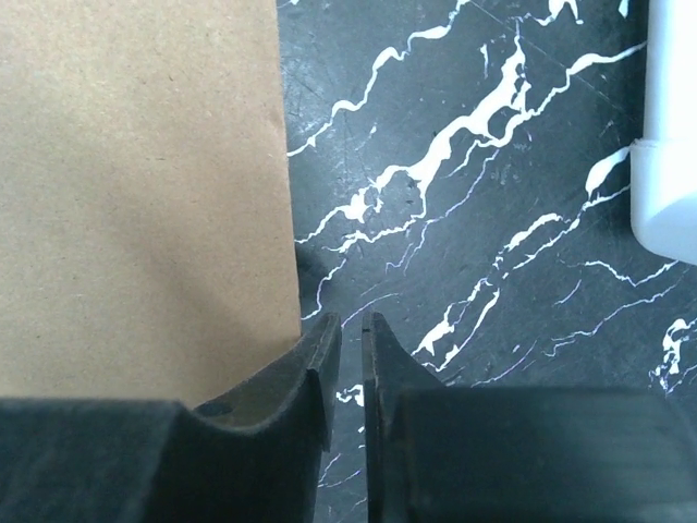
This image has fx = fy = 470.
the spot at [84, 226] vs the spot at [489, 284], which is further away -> spot at [489, 284]
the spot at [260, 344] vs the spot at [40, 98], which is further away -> spot at [260, 344]
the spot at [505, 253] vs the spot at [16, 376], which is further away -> spot at [505, 253]
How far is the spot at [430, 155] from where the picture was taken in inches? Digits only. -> 7.0
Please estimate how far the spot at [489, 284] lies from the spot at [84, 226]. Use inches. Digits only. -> 6.0
